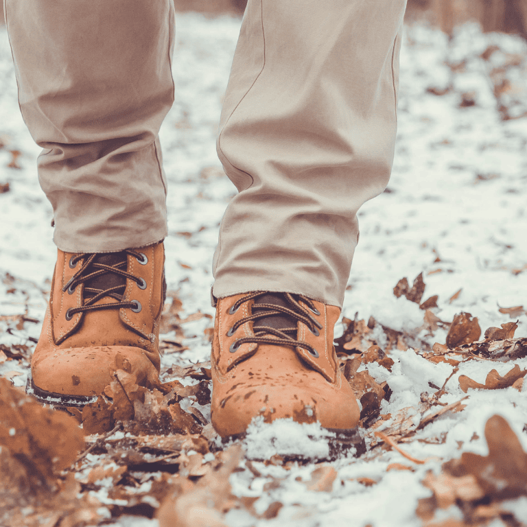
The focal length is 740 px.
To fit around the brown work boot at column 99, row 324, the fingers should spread 11.5 cm.
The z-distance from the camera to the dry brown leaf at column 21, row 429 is 47.8 cm.
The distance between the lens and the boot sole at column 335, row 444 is 52.9 cm.
